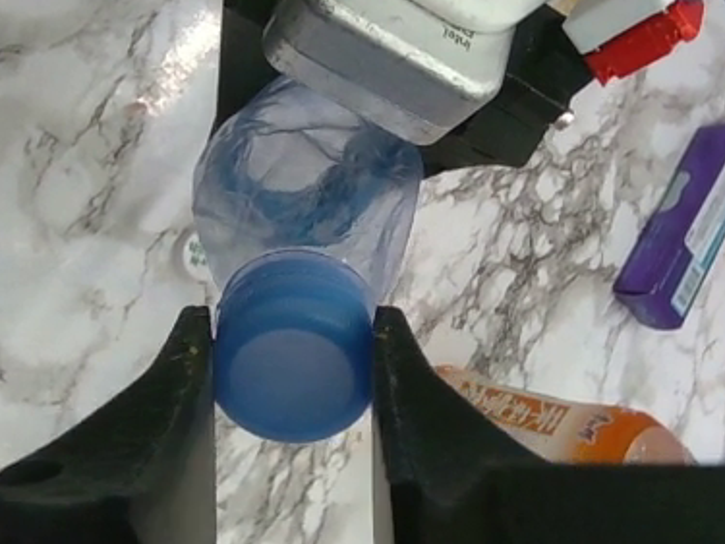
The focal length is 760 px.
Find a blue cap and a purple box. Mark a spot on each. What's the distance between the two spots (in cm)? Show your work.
Blue cap: pixel (292, 349), depth ≈ 13.6 cm
Purple box: pixel (666, 270), depth ≈ 59.8 cm
Gap in the image plane ≈ 27.0 cm
Depth gap = 59.8 − 13.6 = 46.2 cm
Total distance = √(gap in the image plane² + depth gap²) = √(27.0² + 46.2²) = 53.5 cm
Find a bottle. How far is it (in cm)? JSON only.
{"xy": [304, 198], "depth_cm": 18.6}
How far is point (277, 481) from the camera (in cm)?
45.8
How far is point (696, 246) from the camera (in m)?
0.616
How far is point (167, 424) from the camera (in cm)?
9.0
